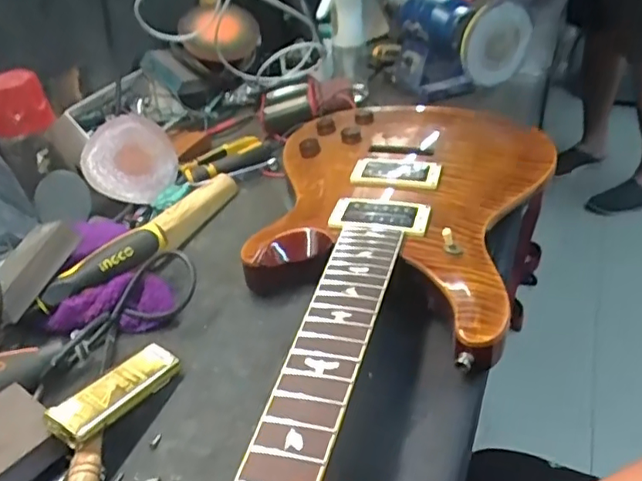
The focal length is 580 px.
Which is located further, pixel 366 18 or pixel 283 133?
pixel 366 18

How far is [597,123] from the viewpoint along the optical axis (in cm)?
212.9

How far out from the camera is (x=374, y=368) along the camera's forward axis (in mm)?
476

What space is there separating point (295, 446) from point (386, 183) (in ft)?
1.077

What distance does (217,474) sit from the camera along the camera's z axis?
1.366 feet

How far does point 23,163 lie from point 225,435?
441 millimetres

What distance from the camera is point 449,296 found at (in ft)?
1.586

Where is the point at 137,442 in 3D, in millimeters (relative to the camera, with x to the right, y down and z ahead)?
(-140, 154, 443)

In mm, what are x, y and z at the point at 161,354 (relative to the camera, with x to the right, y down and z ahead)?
(-132, 94, 482)

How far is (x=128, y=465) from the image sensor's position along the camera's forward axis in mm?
427

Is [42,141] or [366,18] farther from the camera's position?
[366,18]

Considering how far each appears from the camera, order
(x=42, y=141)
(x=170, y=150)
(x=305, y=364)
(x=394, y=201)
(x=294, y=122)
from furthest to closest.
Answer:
1. (x=294, y=122)
2. (x=170, y=150)
3. (x=42, y=141)
4. (x=394, y=201)
5. (x=305, y=364)

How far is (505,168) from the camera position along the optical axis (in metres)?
0.656

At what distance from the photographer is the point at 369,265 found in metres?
0.491

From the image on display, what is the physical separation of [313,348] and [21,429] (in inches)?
8.56

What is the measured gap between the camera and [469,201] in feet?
1.912

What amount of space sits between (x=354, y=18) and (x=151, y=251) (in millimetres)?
541

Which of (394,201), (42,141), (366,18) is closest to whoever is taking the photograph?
(394,201)

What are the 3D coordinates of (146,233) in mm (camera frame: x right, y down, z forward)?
(-167, -7, 557)

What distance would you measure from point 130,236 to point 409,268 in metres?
0.264

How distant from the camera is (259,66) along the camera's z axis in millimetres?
994

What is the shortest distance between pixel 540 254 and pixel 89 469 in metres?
1.577

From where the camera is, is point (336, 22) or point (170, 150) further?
point (336, 22)
